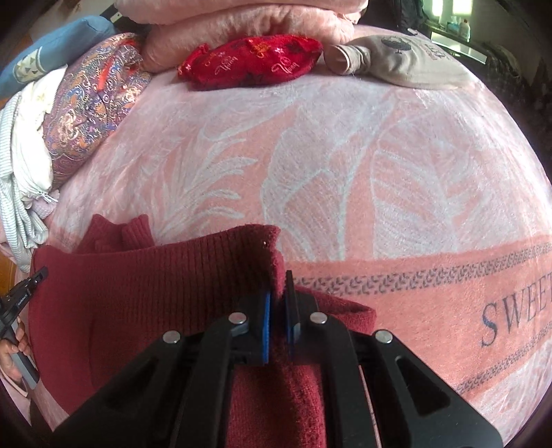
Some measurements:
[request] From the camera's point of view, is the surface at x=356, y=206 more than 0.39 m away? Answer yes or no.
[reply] no
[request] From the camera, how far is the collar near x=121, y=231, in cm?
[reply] Approximately 20.3 cm.
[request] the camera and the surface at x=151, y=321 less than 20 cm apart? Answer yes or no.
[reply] yes
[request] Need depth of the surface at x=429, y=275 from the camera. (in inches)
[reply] It's about 5.2 in away.
